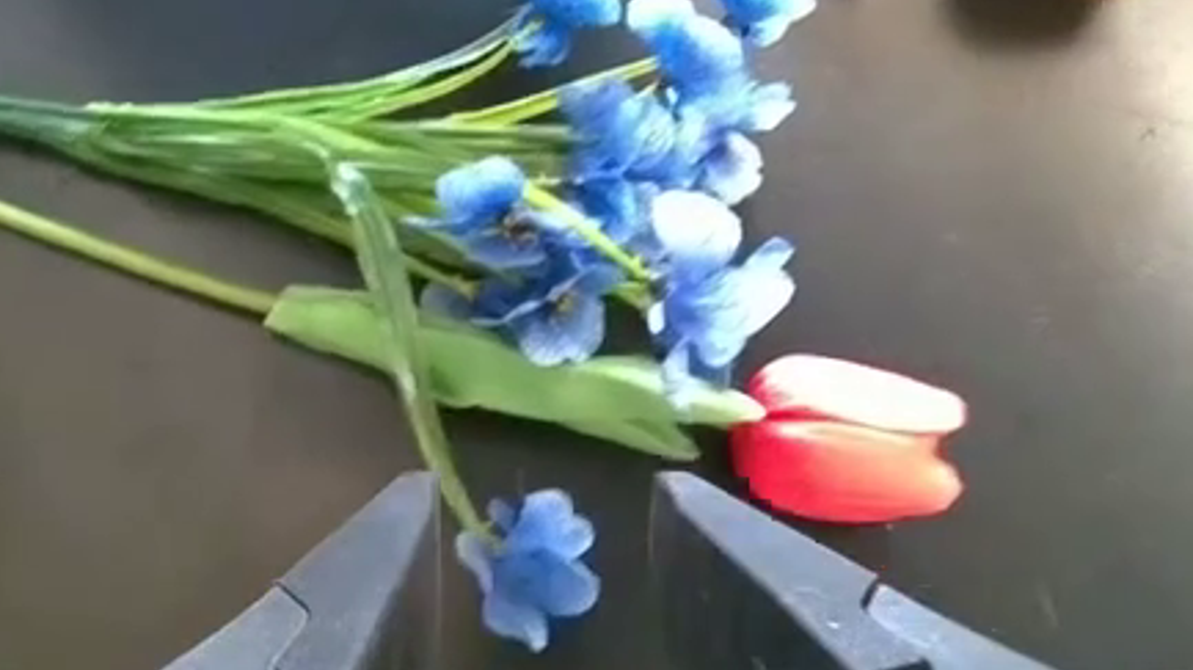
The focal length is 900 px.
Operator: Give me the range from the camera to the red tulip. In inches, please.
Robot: 7.1 inches
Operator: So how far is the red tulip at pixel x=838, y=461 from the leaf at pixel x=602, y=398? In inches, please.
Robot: 1.9 inches
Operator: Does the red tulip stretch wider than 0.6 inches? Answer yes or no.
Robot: Yes
